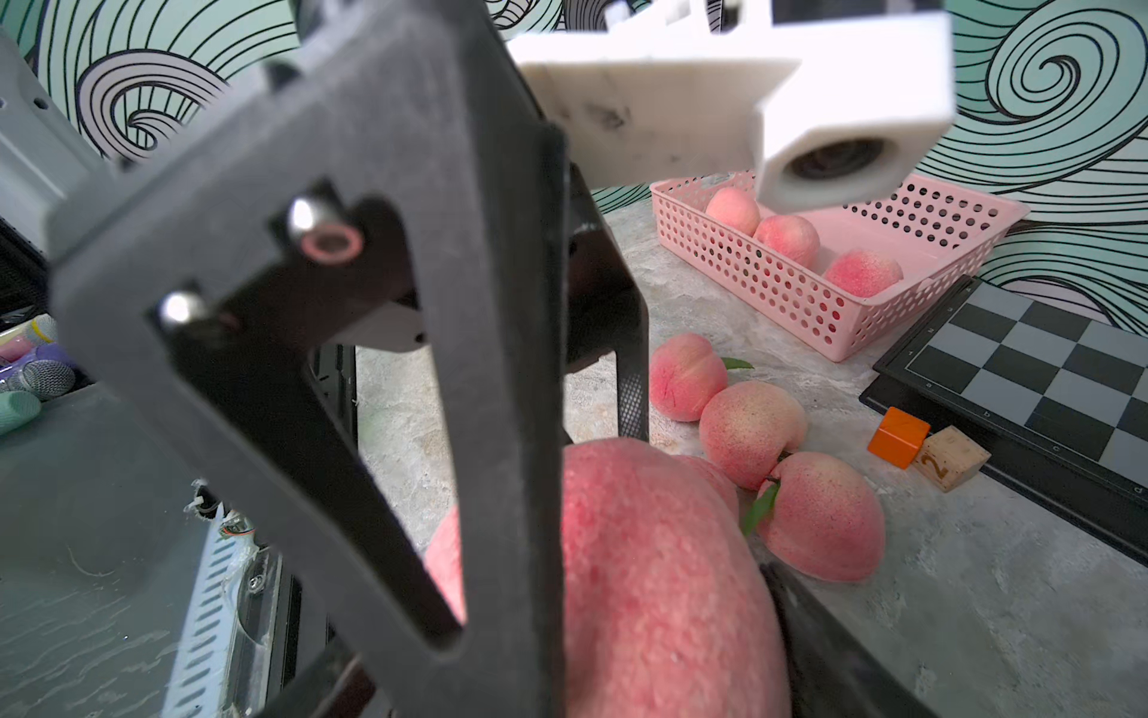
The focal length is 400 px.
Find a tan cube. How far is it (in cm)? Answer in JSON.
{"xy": [950, 459], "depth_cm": 29.7}
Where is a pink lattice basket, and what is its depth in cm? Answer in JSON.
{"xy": [939, 225], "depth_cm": 48.9}
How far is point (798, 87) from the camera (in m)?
0.072
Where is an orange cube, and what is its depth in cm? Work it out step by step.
Pixel: (903, 432)
Opposite edges: (887, 460), (911, 416)
Size in pixels = √((911 − 887)² + (460 − 416)²) = 50 px
Real size ≈ 3.8 cm
Distance from the camera = focal length × real size ÷ size in pixels = 400 × 3.8 ÷ 50 = 30.4 cm
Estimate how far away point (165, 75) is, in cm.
44.8
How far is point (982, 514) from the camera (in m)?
0.295
